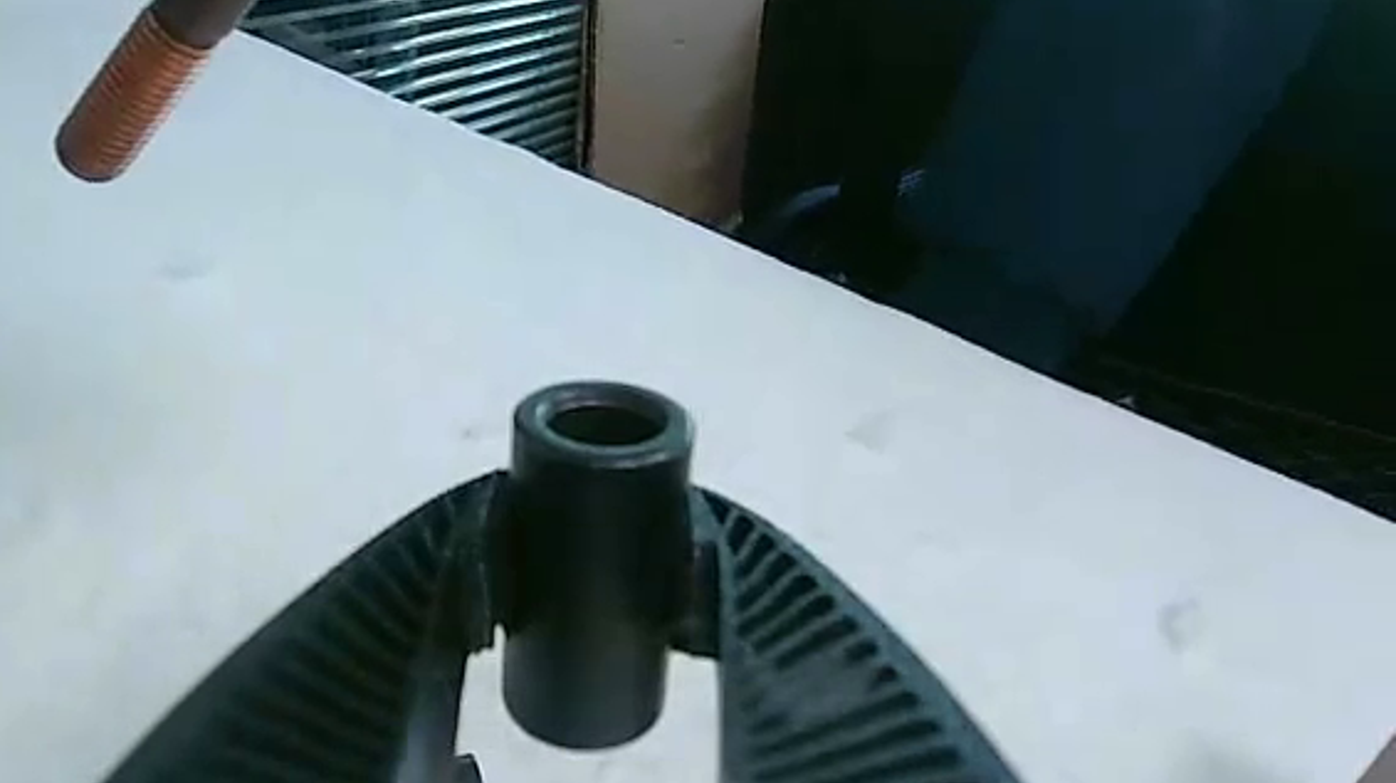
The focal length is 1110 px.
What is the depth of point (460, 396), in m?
0.374
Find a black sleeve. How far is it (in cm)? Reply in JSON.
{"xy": [599, 475], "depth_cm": 11.2}
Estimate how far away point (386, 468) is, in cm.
33.6
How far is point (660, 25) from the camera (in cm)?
120.6
